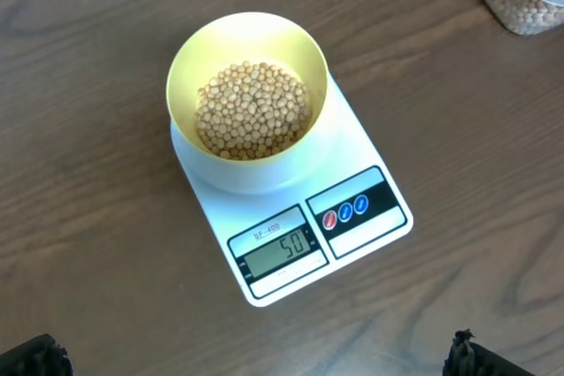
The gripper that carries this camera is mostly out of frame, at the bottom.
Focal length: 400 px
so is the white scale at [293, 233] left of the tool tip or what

no

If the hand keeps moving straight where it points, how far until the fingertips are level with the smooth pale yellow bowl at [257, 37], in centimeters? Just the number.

28

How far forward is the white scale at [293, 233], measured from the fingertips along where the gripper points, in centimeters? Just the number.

22

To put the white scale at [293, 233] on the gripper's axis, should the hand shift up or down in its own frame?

down

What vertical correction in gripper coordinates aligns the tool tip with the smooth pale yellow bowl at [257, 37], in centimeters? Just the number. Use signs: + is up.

6

